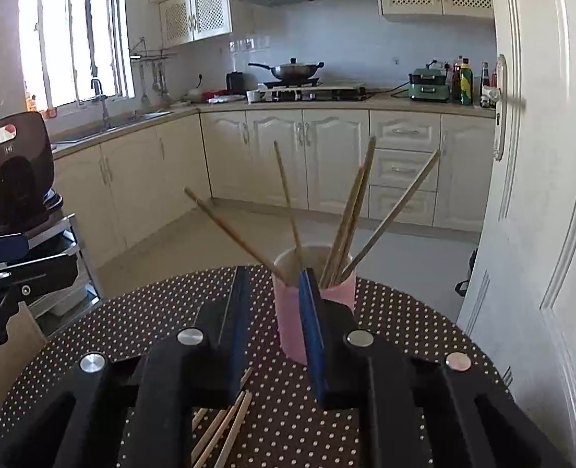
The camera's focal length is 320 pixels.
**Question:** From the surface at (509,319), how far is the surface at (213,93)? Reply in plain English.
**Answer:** 248.9 centimeters or so.

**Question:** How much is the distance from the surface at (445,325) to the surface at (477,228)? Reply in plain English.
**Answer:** Around 154.9 centimeters.

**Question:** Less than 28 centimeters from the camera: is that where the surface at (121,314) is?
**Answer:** No

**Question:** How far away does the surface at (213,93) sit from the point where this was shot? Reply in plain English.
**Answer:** I'd estimate 236.1 centimeters.

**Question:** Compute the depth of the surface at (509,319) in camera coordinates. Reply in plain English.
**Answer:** 50.2 centimeters from the camera.

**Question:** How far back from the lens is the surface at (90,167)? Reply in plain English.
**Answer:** 140.5 centimeters, roughly.

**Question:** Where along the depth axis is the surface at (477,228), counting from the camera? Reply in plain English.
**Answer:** Depth: 160.6 centimeters.

